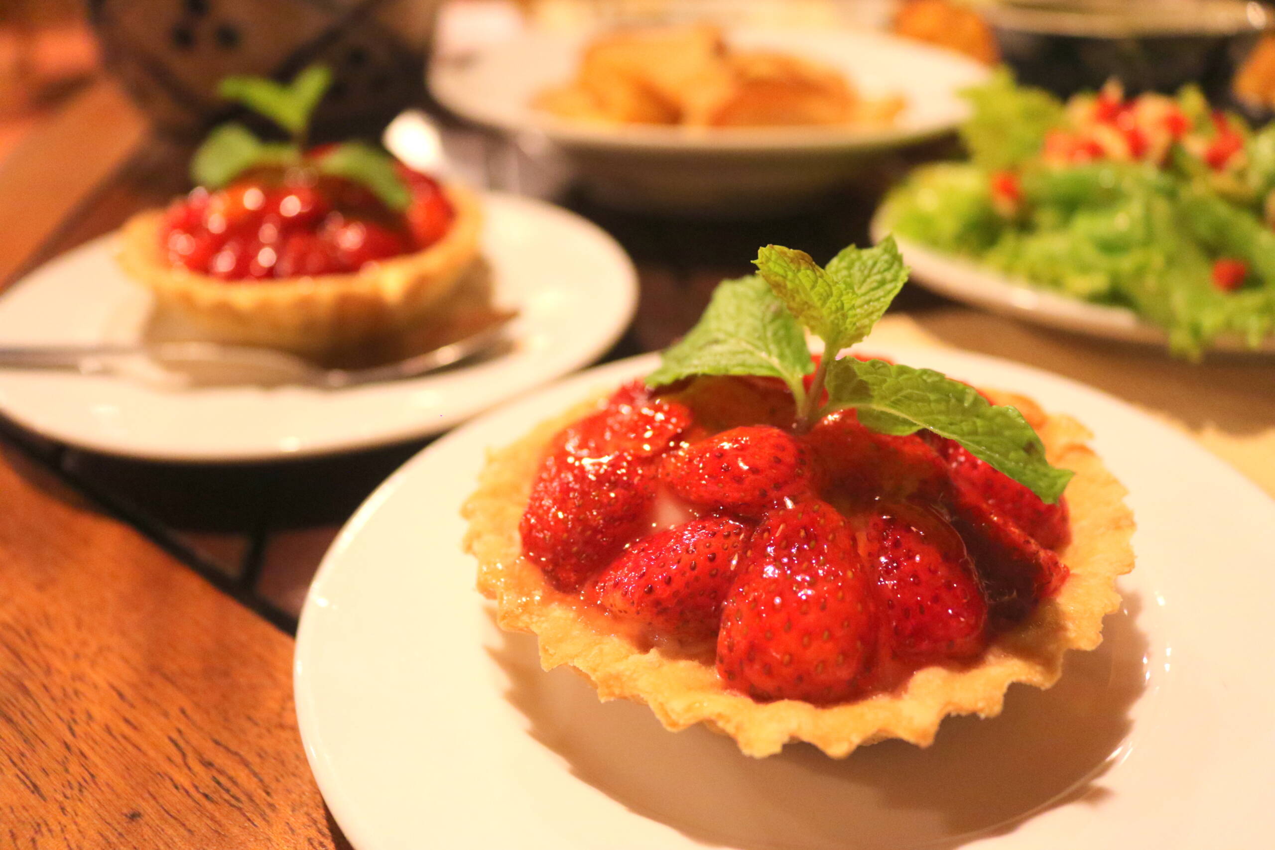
Q1. how far away is the point at x=522, y=679 from the strawberry tart at x=801, y=529
A1. 5.4 centimeters

Q2. At what distance from the camera does the mint sprig at x=853, y=384 appear?
A2. 20.1 centimeters

Q3. Please tell me the depth of the point at x=927, y=592 as seen from the camera.
A3. 18.8 centimeters

Q4. Compute the depth of the halved strawberry at x=798, y=612 in camera coordinates.
A4. 18.1 centimeters

Q5. I want to know how far the strawberry tart at x=801, y=529 is from the camera.
A5. 18.9 centimeters

Q6. distance from the halved strawberry at x=798, y=612 to the fluted pastry shell at x=804, y=719?
A6. 1.5 centimeters

Q7. Along the viewing direction, how far away is the point at x=8, y=596?
A7. 23.6 centimeters

Q8. Relative to the fluted pastry shell at x=804, y=719, how far back does the point at x=522, y=679 sit?
A8. 2.8 centimeters

